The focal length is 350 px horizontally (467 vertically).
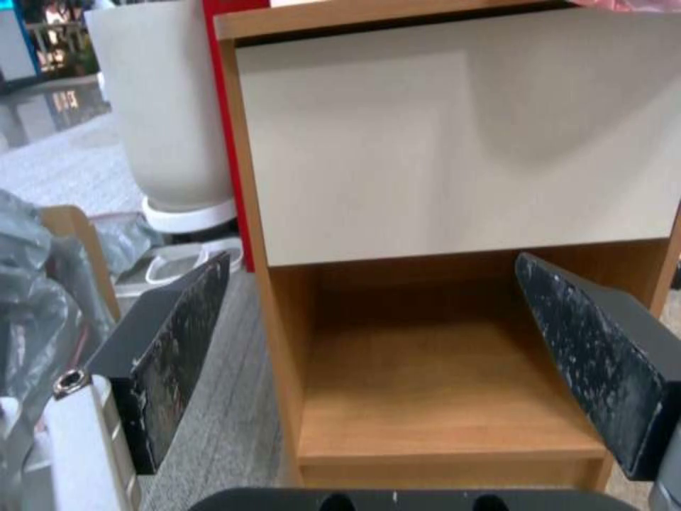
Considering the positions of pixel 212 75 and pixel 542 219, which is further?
pixel 212 75

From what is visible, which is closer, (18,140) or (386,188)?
(386,188)

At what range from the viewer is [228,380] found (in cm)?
63.5

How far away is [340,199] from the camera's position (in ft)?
0.993

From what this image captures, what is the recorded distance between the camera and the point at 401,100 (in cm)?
26.9

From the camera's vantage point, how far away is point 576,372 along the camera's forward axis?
9.4cm

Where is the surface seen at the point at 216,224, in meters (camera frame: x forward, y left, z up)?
(0.983, 0.353, 0.067)

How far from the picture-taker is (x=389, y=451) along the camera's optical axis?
0.424m

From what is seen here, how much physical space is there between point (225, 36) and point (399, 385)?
0.395m

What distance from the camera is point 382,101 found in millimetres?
270

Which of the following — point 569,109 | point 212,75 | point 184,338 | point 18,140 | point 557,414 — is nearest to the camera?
point 184,338

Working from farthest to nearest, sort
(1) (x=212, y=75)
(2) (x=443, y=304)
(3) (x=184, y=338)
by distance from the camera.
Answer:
(1) (x=212, y=75) → (2) (x=443, y=304) → (3) (x=184, y=338)

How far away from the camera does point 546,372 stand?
1.599 ft

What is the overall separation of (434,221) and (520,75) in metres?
0.107

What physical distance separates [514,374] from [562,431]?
82 millimetres

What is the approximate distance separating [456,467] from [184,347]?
1.360 feet

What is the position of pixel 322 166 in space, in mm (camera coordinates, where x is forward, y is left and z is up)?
(292, 16, 57)

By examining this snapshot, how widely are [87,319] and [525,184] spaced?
2.304ft

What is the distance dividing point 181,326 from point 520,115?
0.890ft

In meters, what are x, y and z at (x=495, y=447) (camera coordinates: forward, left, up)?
(0.415, -0.187, -0.173)

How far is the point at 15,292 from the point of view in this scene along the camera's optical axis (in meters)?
0.525

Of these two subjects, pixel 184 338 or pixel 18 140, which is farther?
pixel 18 140

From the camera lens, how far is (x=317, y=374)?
0.521 m
